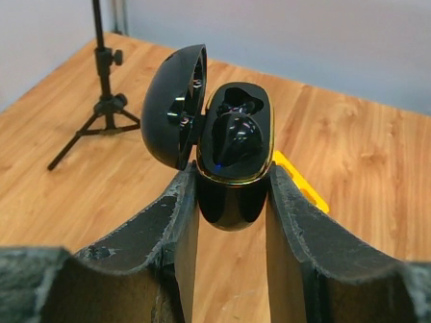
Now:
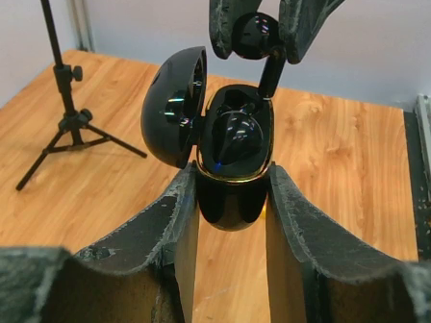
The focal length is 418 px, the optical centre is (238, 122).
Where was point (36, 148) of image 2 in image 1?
[68, 129]
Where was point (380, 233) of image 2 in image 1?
[413, 246]
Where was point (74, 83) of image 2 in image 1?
[113, 66]
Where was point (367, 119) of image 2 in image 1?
[403, 127]
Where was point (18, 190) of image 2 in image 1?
[49, 170]
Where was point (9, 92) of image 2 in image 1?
[44, 70]
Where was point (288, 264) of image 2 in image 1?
on the gripper
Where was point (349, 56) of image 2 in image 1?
[389, 60]
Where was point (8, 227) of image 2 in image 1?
[38, 206]
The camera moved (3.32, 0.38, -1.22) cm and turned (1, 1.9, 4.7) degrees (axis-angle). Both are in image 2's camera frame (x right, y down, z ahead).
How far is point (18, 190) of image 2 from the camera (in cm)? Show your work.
Match in image 1: (49, 170)
Lens distortion: small
Corrected for the turn = (49, 170) rotated by (-1, -1.9, -4.7) degrees = (37, 194)
Shift in x = 37 − 18 = 19 px
Pixels from centre = 37 − 238 = -201 px
Depth = (focal length × move right − pixels from centre × move ahead) / shift = (418 × 3.32 − (-201) × (-1.22)) / 19 = (1387.76 − 245.22) / 19 = 1142.54 / 19 = 60.1 cm
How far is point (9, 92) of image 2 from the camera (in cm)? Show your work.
Match in image 1: (44, 70)
Lens distortion: small
Corrected for the turn = (44, 70) rotated by (-1, -1.9, -4.7) degrees = (24, 93)
Shift in x = 24 − 9 = 15 px
Pixels from centre = 24 − 238 = -214 px
Depth = (focal length × move right − pixels from centre × move ahead) / shift = (418 × 3.32 − (-214) × (-1.22)) / 15 = (1387.76 − 261.08) / 15 = 1126.68 / 15 = 75.1 cm
